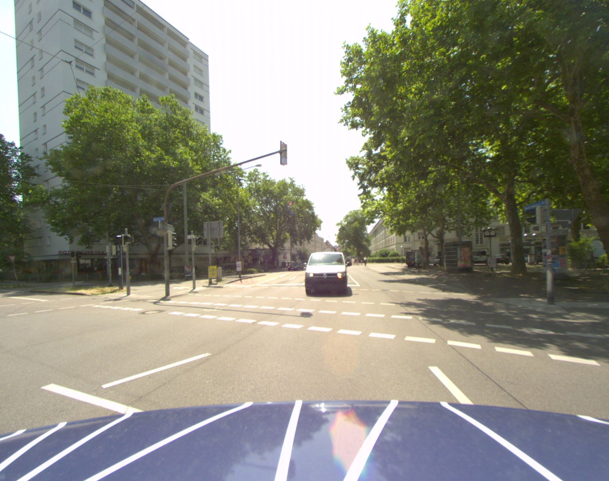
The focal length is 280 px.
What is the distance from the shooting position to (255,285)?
20571 mm

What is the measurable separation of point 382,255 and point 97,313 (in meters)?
65.7

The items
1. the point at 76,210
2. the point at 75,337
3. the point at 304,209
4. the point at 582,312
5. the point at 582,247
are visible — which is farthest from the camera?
the point at 304,209

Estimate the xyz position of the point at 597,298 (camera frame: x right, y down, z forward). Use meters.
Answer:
(10.59, 2.11, 10.31)

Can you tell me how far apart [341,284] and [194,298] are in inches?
290

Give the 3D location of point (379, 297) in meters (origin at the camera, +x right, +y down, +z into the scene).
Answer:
(3.15, 2.42, 11.84)

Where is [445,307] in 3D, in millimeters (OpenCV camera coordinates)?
(4863, 2309, 9717)

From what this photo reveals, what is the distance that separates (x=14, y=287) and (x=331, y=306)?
31796 millimetres

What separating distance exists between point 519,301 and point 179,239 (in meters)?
48.5

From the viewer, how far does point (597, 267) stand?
2203cm

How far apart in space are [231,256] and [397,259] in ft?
129

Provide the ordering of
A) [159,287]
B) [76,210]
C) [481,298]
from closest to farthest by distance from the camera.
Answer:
[481,298] < [159,287] < [76,210]

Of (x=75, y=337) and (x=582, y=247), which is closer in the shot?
(x=75, y=337)

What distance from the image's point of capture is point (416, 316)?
7823 mm

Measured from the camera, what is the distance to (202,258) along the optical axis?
5788 cm

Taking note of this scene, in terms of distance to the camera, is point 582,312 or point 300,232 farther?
point 300,232

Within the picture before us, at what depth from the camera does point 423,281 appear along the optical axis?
2005 centimetres

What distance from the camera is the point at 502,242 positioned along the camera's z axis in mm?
54111

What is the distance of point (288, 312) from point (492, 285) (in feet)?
39.8

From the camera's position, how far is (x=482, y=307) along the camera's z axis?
32.7ft

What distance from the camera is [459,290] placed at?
14.3 m

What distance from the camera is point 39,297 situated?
15937 mm
